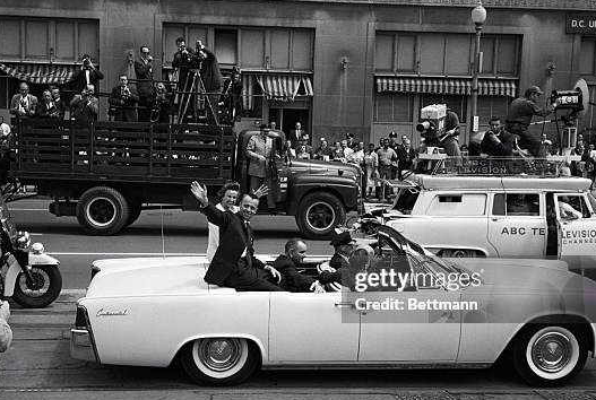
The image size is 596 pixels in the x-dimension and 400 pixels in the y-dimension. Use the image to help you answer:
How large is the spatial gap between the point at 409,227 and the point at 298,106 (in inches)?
722

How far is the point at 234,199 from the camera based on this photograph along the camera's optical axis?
7544 mm

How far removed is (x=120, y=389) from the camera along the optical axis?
6631 mm

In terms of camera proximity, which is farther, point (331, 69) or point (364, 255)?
point (331, 69)

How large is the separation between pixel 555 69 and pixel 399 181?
19.0 metres

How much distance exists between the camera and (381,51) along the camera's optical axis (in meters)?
29.1

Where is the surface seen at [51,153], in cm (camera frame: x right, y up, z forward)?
(-462, 88, 1537)

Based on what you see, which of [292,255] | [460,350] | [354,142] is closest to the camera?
[460,350]

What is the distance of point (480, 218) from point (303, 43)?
18593 millimetres

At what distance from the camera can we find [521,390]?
268 inches

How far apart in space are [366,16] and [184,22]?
246 inches

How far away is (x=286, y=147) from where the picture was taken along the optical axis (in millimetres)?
16360

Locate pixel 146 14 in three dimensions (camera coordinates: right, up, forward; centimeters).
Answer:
(-510, 626, 2772)

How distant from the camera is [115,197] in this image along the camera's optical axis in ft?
50.8

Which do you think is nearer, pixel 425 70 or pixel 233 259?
pixel 233 259

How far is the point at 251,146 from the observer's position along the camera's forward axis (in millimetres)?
15469

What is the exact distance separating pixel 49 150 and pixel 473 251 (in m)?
8.34

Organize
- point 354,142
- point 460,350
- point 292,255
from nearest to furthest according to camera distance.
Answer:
point 460,350, point 292,255, point 354,142

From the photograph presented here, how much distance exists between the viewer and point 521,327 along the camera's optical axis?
6.76 meters

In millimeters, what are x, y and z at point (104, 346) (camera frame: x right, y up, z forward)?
(-1524, -1154, 6447)

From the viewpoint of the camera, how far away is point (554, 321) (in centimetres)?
679

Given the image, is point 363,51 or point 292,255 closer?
point 292,255

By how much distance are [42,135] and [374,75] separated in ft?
52.0
